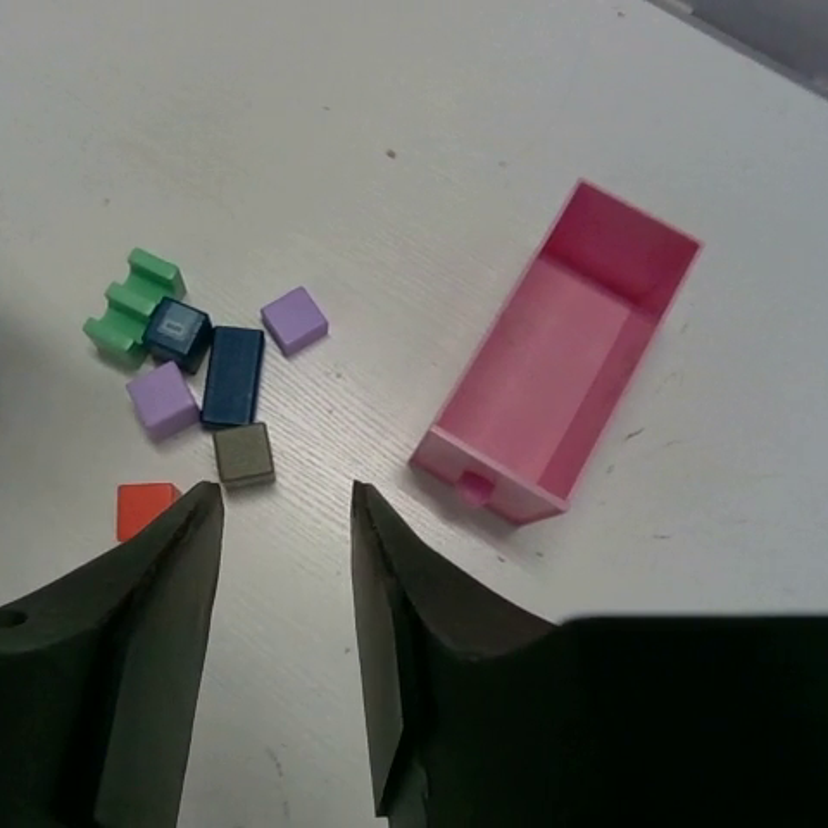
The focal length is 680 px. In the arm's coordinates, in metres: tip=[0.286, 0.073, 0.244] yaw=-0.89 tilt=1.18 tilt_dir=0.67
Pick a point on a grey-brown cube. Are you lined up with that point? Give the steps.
Grey-brown cube: at (242, 456)
Going straight down, the gripper lands at: (297, 576)
Gap right in the picture ≈ -0.030 m
Gap up in the picture ≈ 0.060 m
Picture right, in the arm's axes = (cos(yaw), sin(yaw)) = (cos(-0.89), sin(-0.89)) = (0.629, -0.777)
Picture up, in the arm's axes = (-sin(yaw), cos(yaw)) = (0.777, 0.629)
Move = gap right × picture right + gap up × picture up = -0.030 × (0.629, -0.777) + 0.060 × (0.777, 0.629) = (0.028, 0.061) m
Goal = tip + move = (0.286, 0.073) + (0.028, 0.061) = (0.314, 0.134) m
Distance to move = √(0.028² + 0.061²) = 0.067 m
Lined up (within 0.02 m)? 0.067 ≥ 0.02, so no
